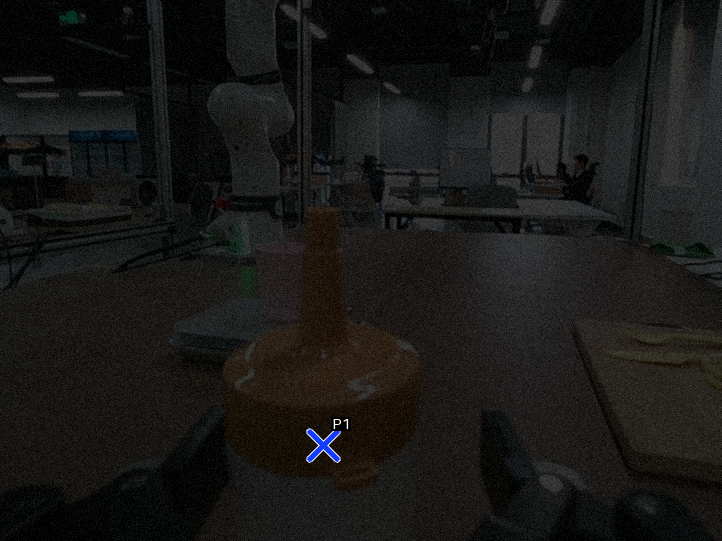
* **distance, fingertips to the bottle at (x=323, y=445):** 4.9 cm
